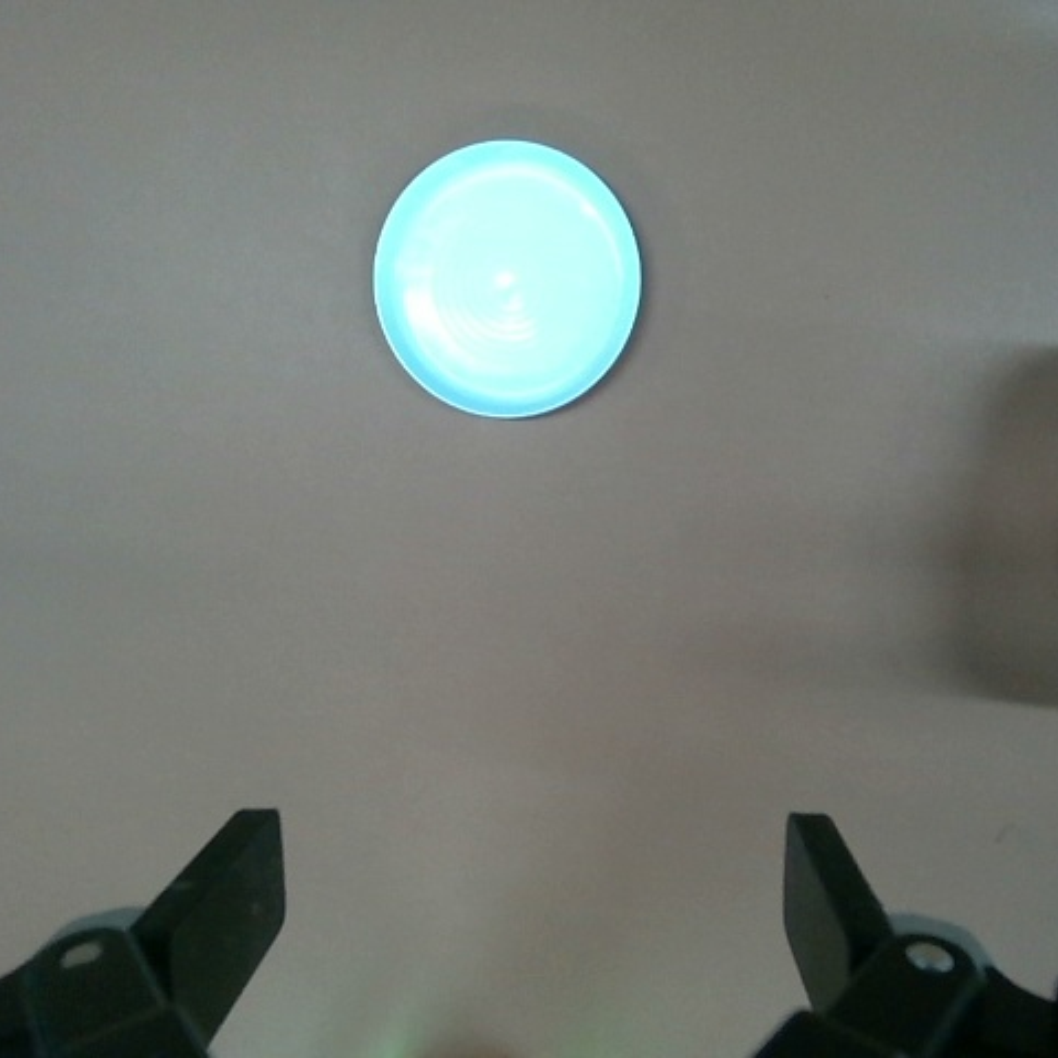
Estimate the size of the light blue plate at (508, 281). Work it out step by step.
Actual size ≈ 18.6 cm
Edges: (508, 142), (508, 417)
Size in pixels = 417 - 142 = 275 px
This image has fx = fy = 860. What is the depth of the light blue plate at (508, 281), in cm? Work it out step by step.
Depth = focal length * actual size / size in pixels = 860 * 18.6 / 275 = 58.2 cm
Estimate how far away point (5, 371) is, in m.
0.639
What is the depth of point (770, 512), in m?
0.619
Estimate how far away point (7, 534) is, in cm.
65.9
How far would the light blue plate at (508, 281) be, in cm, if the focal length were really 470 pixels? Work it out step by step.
Depth = focal length * actual size / size in pixels = 470 * 18.6 / 275 = 31.8 cm
